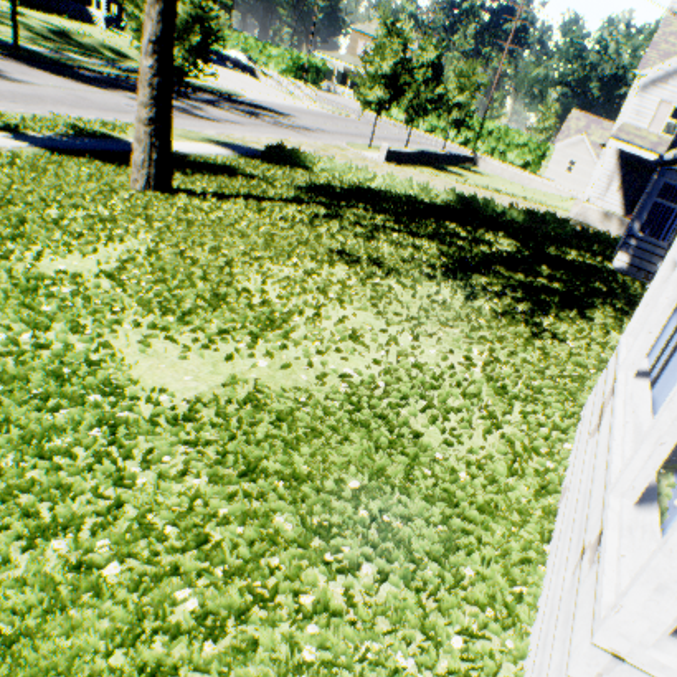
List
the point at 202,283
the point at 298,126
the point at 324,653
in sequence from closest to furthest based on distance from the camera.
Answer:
the point at 324,653, the point at 202,283, the point at 298,126

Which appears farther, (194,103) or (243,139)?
(194,103)

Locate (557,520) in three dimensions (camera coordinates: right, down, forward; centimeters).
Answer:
(171, 142, 378)

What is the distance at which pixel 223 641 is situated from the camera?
2.69 m

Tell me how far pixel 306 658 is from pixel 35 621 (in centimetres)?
138

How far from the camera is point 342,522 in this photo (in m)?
3.51

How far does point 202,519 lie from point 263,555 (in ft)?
1.78

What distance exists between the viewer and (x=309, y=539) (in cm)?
339

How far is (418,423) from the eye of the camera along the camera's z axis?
5037 millimetres

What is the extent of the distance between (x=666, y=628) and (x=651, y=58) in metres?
35.9

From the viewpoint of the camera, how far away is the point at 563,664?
6.62ft

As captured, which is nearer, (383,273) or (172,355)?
(172,355)

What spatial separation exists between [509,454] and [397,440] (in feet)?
3.41

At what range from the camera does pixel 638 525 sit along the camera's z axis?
8.03 ft

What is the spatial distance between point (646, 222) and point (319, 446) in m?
13.8

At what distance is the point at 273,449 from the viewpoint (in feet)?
14.0

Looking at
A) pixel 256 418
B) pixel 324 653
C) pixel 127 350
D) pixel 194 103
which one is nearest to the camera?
pixel 324 653

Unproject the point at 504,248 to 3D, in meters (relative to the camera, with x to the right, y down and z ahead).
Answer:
(4.38, -2.31, 13.69)

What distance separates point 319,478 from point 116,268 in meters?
5.00

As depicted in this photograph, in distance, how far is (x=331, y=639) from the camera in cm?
264

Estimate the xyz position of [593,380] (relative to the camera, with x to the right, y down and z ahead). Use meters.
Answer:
(3.37, 0.55, 6.54)

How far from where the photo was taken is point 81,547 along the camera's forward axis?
321 cm

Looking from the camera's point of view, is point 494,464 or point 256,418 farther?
point 256,418
